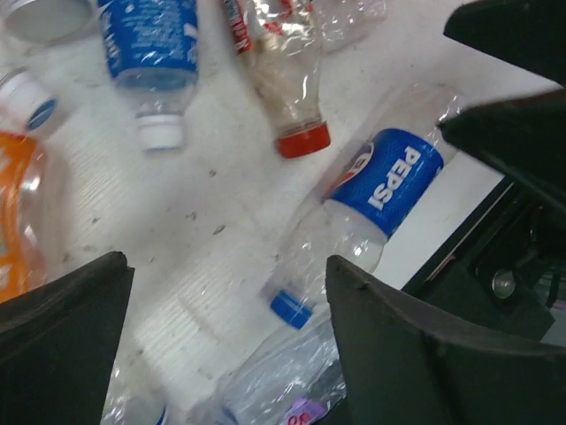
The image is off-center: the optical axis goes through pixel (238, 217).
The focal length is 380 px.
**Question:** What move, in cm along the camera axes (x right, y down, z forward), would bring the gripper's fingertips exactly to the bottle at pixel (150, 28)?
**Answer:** (-4.7, -12.8, 7.6)

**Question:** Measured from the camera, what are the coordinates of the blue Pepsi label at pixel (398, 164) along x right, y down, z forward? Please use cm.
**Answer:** (12.0, -4.0, 28.5)

